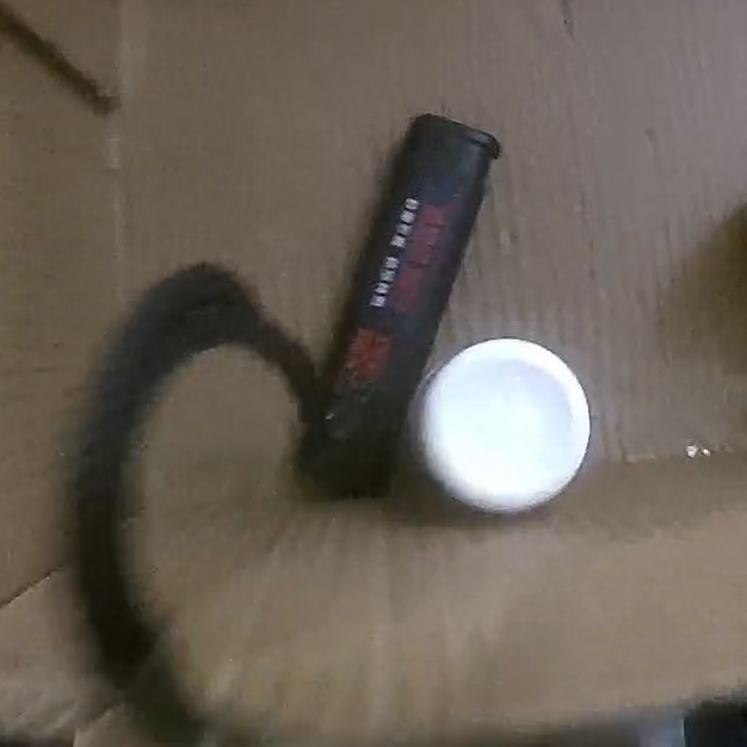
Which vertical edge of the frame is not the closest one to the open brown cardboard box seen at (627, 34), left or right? left
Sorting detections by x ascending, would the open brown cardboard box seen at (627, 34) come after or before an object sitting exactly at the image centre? after
